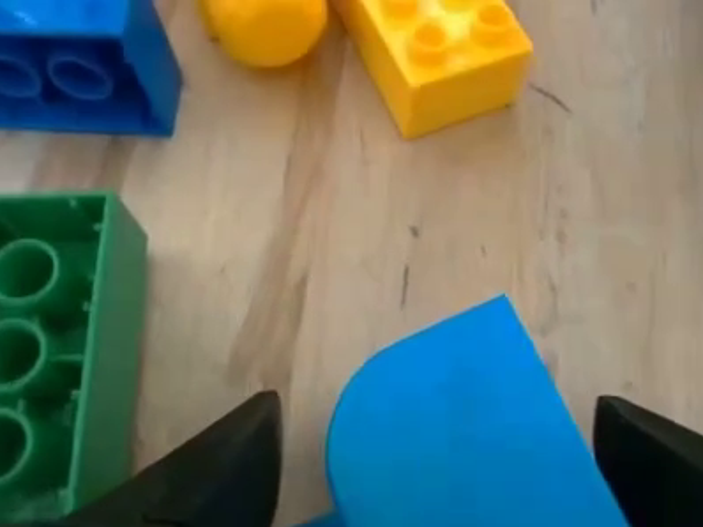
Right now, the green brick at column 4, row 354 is 77 mm from the gripper tips.
